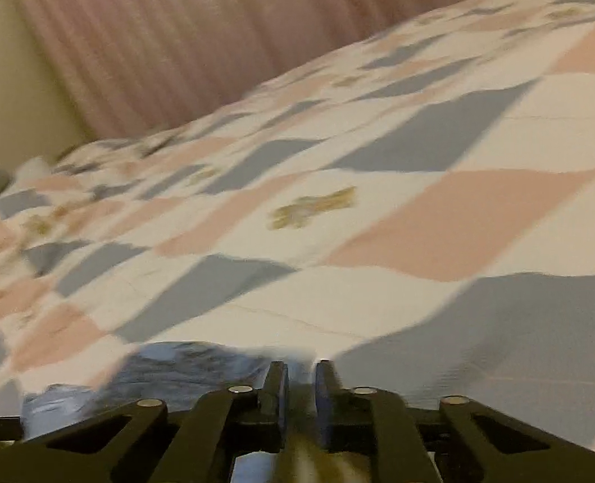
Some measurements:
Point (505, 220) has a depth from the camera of 0.231m.
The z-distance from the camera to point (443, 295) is 0.208m.
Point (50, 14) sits 1.636m from the camera.
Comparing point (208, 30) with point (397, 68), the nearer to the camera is point (397, 68).
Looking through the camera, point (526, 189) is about 0.242m away.
